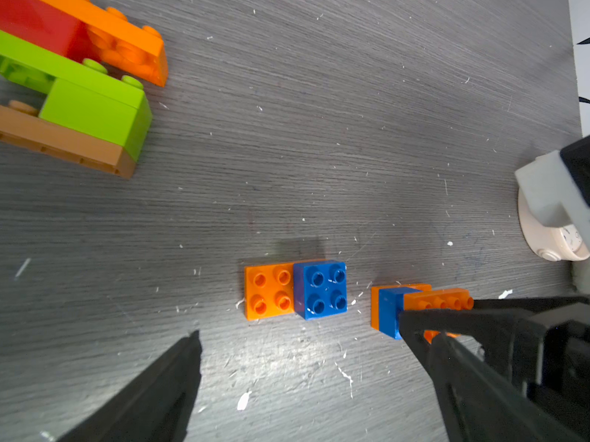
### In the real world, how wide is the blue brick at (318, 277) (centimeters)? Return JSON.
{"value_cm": 3.5}

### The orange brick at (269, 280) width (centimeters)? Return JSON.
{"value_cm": 3.2}

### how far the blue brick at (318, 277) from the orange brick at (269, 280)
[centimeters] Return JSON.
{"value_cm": 3.3}

